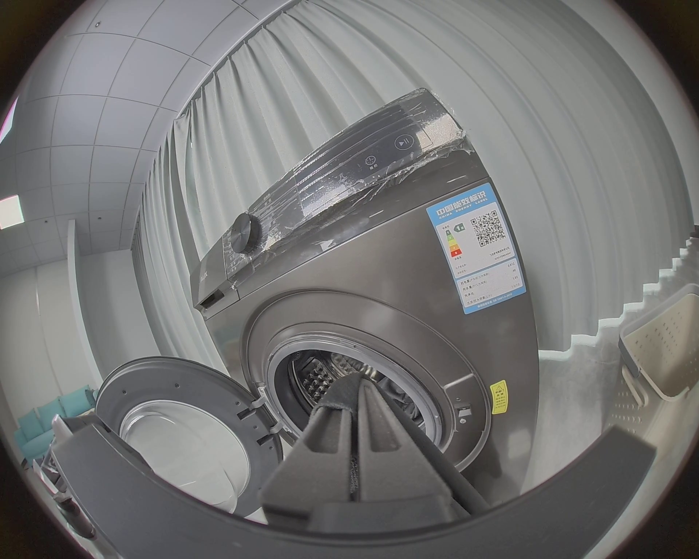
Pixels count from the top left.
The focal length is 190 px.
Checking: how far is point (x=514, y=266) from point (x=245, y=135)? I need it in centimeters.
Close to 139.4 centimeters.

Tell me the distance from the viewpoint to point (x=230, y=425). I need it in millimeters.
Around 288 millimeters.

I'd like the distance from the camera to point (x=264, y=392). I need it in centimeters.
I'd estimate 35.5 centimeters.

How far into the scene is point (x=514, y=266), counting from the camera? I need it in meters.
0.144 meters or so.

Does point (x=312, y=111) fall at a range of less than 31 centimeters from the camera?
no

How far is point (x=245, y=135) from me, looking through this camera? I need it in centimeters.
About 89.1 centimeters from the camera.

